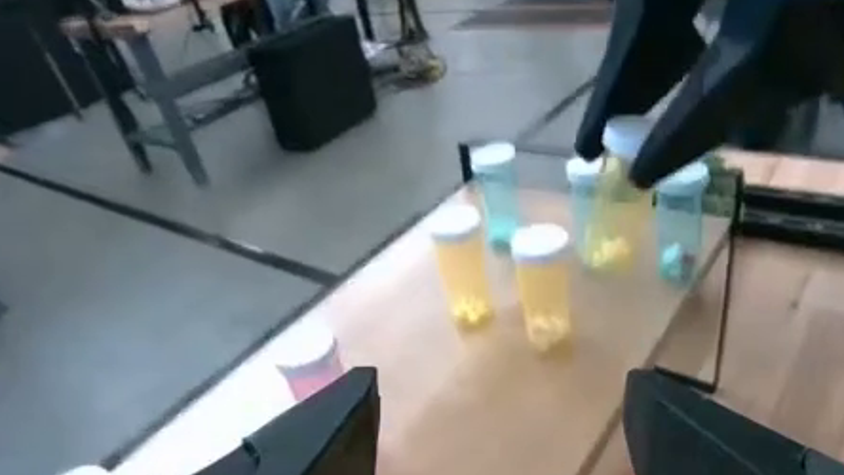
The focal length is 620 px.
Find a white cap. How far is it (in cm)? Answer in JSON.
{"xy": [540, 240], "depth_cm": 28.4}
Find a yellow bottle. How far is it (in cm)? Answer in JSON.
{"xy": [457, 228], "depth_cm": 30.5}
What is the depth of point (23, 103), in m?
4.020
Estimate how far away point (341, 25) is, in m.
3.266
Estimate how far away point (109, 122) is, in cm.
444.6
